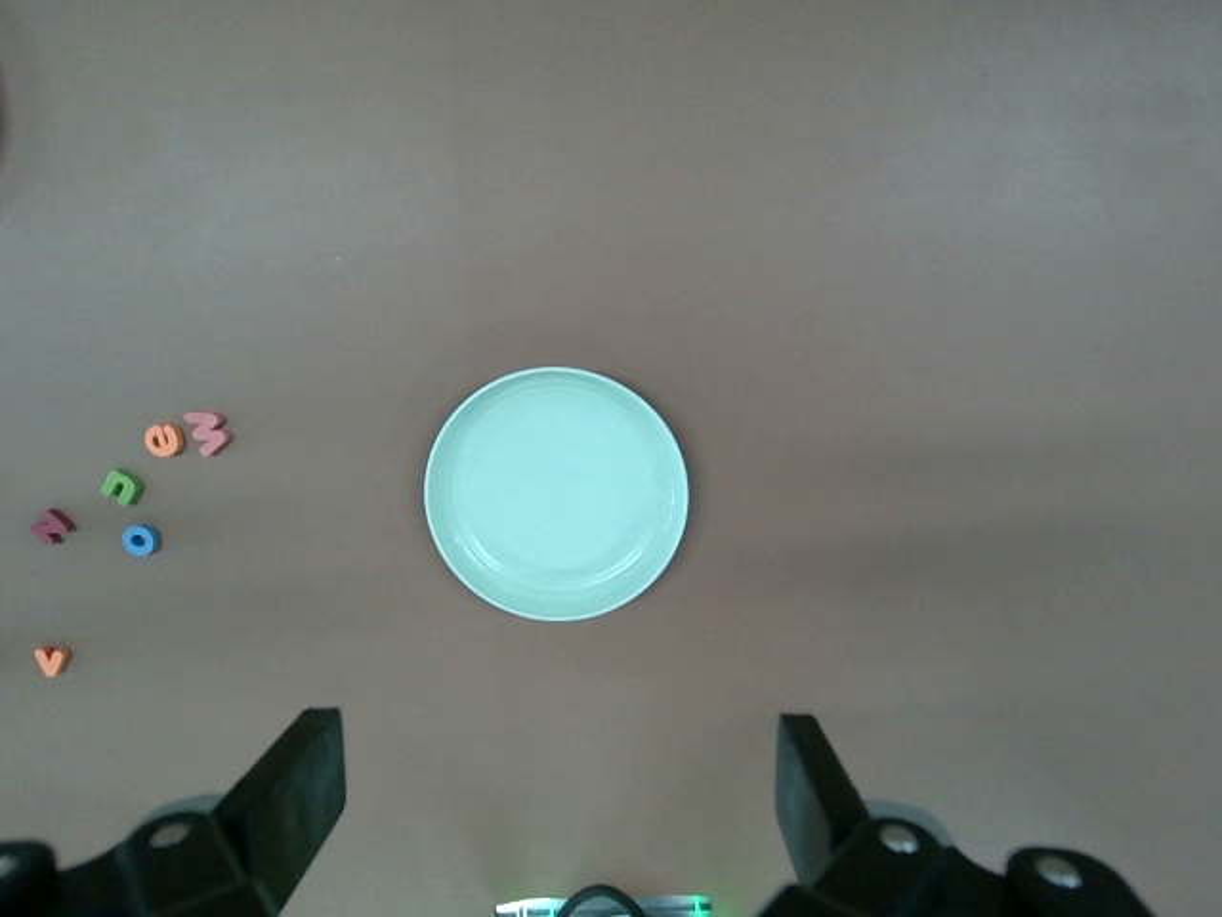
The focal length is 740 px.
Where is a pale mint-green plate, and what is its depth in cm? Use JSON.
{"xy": [558, 476], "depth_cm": 57.4}
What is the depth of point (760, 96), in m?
0.52
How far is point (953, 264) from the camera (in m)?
0.54
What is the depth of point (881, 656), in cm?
60.6
